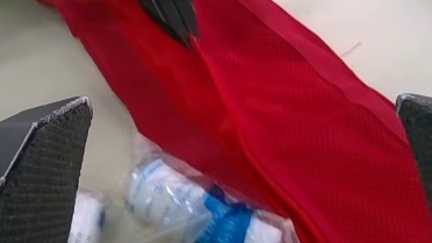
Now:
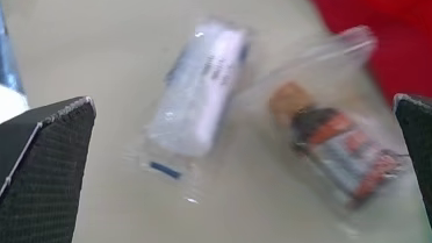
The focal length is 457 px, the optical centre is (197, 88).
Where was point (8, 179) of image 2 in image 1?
on the gripper
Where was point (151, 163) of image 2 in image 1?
out of view
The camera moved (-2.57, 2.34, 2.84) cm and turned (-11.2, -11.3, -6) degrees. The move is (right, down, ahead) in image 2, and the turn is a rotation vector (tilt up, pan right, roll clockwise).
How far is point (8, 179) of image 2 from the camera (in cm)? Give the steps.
Match in image 1: it moves with the camera, so can't triangulate
Depth by eye ≈ 6.3 cm
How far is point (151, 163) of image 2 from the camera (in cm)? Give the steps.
Match in image 1: out of view, so can't triangulate
Depth by eye ≈ 20.6 cm
